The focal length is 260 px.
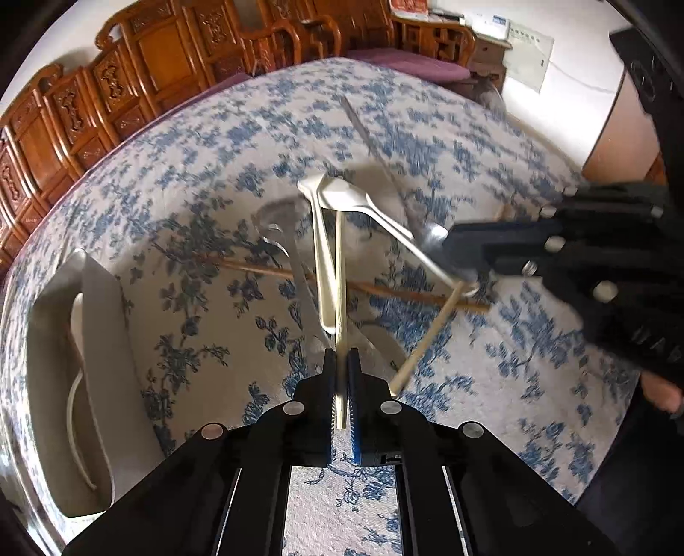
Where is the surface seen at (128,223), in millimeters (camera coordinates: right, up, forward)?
(-247, 79, 223)

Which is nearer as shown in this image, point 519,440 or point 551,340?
point 519,440

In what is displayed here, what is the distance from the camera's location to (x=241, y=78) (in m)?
0.728

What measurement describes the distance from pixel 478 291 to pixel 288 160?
0.212 metres

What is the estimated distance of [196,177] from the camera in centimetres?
24.4

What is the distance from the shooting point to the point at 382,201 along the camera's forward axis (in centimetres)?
20.4

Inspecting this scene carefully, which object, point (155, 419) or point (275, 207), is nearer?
point (155, 419)

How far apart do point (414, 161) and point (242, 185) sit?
17.0 cm

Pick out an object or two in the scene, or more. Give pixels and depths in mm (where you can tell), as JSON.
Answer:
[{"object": "grey organizer tray", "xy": [98, 342]}, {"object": "brown chopstick", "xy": [406, 293], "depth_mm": 164}, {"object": "pale chopstick", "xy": [339, 278], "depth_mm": 151}, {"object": "blue floral tablecloth", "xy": [205, 200], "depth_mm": 221}, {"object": "white spoon", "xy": [77, 385]}]

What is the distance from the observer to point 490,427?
0.399 ft

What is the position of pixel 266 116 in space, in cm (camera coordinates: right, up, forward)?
(-10.7, 24.7, 30.2)

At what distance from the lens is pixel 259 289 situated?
0.172 m

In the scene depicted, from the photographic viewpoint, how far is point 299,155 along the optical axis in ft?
0.795

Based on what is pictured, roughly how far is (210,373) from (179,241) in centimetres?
12.7

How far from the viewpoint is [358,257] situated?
17.9 cm

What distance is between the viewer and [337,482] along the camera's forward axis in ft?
0.378

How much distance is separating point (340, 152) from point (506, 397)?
0.255 meters
